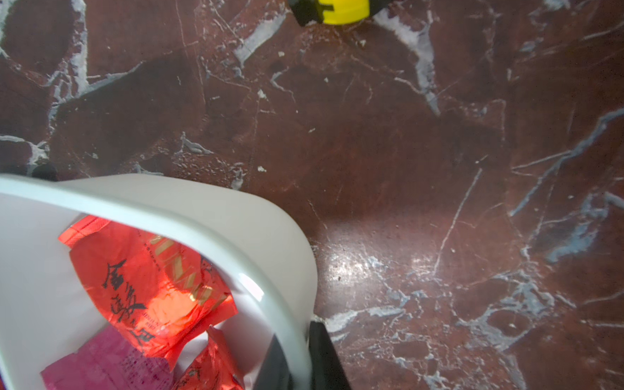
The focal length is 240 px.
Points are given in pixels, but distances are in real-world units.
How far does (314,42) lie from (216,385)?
0.606ft

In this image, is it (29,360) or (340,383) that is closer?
(340,383)

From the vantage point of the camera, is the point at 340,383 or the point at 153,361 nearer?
the point at 340,383

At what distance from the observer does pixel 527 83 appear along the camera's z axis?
118mm

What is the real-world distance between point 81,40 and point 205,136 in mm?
99

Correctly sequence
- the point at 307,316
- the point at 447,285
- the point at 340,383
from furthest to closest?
the point at 447,285
the point at 307,316
the point at 340,383

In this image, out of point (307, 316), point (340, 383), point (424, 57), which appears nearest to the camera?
point (340, 383)

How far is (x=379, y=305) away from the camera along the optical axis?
0.153 m

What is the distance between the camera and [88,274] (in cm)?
12.2

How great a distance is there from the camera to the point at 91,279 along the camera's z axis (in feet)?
0.398

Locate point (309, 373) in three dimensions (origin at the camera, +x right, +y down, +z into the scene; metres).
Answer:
(-0.001, 0.047, 0.066)

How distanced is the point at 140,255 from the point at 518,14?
0.213 m

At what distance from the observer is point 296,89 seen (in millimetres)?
132

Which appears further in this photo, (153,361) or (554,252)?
(153,361)

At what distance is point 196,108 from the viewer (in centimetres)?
14.3

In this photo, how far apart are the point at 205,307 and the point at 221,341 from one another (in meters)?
0.025

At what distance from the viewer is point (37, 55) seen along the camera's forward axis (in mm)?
151

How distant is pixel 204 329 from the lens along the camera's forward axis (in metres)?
0.136

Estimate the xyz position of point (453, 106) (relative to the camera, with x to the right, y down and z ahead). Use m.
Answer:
(0.070, -0.041, 0.124)

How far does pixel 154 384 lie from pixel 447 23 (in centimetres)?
25.3

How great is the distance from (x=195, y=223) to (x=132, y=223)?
17 mm

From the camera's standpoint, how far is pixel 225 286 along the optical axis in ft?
0.469

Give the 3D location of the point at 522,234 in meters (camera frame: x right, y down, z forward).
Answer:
(0.111, 0.020, 0.132)
